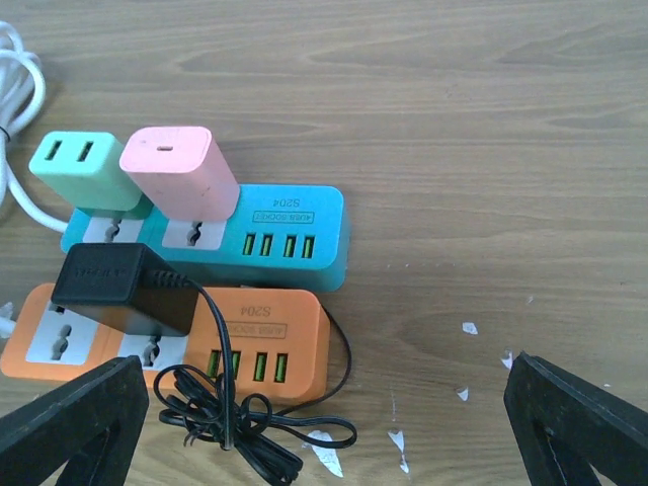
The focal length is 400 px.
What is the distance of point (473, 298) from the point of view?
20.3cm

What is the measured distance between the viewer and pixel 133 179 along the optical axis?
0.600 ft

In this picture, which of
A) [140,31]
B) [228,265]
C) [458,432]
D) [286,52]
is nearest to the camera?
[458,432]

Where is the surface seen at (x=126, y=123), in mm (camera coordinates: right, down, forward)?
(-153, -93, 301)

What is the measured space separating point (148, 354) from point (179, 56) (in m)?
0.26

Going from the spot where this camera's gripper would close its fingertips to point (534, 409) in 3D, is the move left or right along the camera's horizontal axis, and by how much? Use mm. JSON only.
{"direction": "right", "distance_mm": 44}

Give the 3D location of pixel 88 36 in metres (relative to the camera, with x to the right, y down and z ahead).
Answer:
(-0.218, -0.191, 0.361)

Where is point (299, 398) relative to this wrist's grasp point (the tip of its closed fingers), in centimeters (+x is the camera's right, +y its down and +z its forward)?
(-1.2, 3.2, 7.2)

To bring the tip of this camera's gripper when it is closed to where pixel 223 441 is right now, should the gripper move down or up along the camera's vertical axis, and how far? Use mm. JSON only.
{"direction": "down", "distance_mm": 43}

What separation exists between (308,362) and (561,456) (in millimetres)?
107

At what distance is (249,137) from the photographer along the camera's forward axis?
275mm

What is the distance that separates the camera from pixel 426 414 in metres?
0.18

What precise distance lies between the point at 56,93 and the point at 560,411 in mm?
406

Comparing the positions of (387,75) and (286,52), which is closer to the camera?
(387,75)

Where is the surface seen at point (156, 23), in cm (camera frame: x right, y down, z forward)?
(-15.3, -20.0, 35.4)

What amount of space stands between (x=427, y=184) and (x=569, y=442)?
181mm

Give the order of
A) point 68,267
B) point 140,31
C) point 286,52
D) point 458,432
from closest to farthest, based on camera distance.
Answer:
point 68,267 → point 458,432 → point 286,52 → point 140,31

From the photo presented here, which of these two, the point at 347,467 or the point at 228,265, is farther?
the point at 228,265

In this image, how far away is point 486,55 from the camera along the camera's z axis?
277 mm

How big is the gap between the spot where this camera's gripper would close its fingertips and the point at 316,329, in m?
0.08

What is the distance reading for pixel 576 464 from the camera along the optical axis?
0.257 ft

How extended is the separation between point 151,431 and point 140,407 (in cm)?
12.5

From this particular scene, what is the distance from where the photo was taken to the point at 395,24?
306mm

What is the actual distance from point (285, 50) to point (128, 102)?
0.13 meters

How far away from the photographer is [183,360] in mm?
178

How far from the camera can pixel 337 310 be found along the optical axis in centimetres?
21.1

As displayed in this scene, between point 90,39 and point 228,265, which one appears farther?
point 90,39
